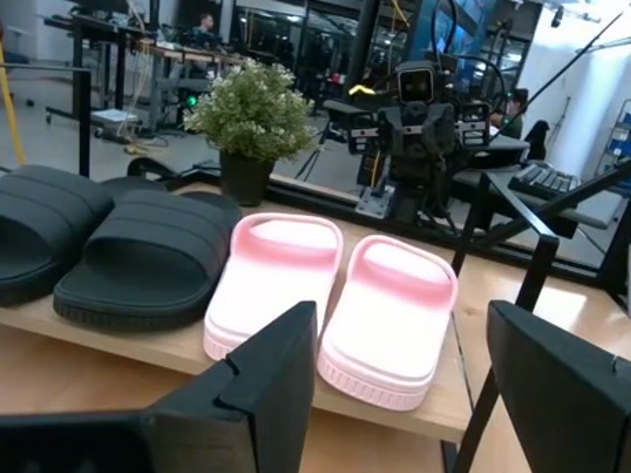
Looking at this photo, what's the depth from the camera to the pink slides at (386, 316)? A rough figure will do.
36 cm, roughly.
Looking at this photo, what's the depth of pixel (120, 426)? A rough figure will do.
4 cm, roughly.
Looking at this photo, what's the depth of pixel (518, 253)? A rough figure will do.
76 cm, roughly.
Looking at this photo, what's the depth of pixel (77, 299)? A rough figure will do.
30 cm, roughly.
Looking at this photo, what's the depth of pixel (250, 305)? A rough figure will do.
32 cm, roughly.
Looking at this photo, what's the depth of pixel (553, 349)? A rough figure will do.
7 cm, roughly.
